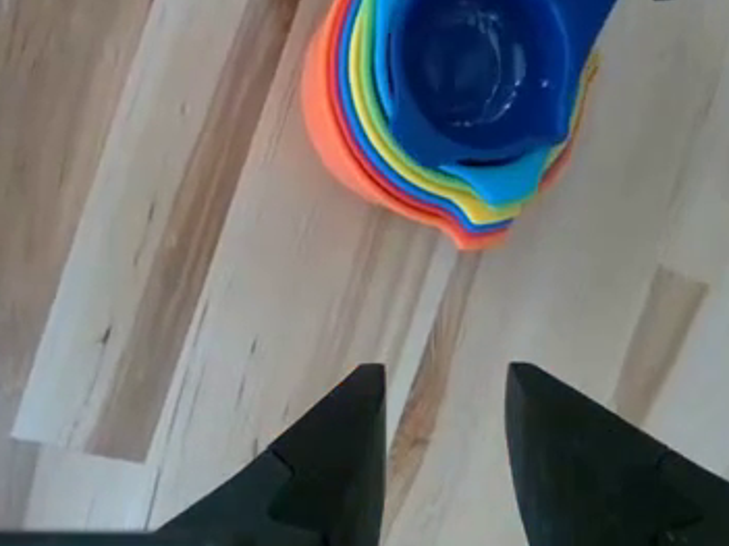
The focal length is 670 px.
1. Which has the larger distance to the camera, the spot at column 443, row 216 or the spot at column 389, row 453? Tell me briefly.
The spot at column 389, row 453 is further away.
2. Depth comparison between the spot at column 300, row 360 and the spot at column 661, row 235: which is farther? Tell me briefly.
The spot at column 661, row 235 is the farther one.
3. Find the depth of the spot at column 181, row 156. Tell me briefly.
Roughly 23 cm.
4. How far is it from the spot at column 451, row 148 over to the spot at column 181, row 156? Tell me briefly.
Looks like 10 cm.
